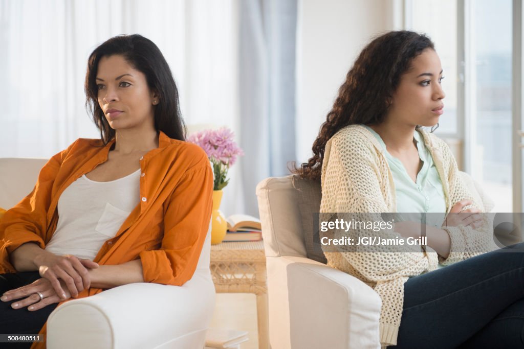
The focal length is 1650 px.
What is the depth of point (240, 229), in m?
5.29
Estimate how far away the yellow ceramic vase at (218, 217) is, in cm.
512.5
